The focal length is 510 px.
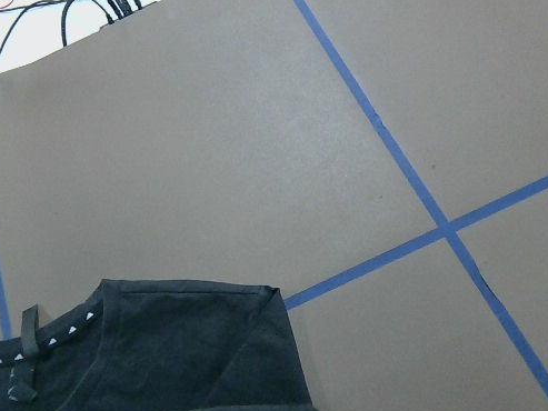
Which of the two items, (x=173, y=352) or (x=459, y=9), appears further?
(x=459, y=9)

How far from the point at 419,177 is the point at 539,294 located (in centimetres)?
13.4

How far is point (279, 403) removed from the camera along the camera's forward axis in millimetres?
398

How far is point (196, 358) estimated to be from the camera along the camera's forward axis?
426 mm

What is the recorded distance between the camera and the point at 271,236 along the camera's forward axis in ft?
1.518

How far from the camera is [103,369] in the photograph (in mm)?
433

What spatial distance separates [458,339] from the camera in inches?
15.84

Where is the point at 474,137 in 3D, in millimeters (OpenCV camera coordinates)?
(180, -61, 472)

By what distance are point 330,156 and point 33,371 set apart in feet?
1.080

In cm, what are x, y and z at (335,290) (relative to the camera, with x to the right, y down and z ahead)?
(5.1, 7.1, 43.3)

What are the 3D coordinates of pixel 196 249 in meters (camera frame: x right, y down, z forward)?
(-0.072, 0.040, 0.469)

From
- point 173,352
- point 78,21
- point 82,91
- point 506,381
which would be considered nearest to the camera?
point 506,381

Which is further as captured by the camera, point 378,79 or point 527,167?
point 378,79

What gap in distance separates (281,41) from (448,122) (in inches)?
7.71

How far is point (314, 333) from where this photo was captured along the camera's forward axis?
421mm

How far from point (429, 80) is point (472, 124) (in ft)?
0.205

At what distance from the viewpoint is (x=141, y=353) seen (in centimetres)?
43.4

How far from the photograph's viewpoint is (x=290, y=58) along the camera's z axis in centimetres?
54.3

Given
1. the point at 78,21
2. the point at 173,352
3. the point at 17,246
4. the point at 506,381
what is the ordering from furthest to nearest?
the point at 78,21 > the point at 17,246 > the point at 173,352 > the point at 506,381

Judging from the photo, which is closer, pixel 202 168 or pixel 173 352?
pixel 173 352

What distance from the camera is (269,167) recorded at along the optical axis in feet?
1.615

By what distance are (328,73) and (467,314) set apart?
267 millimetres
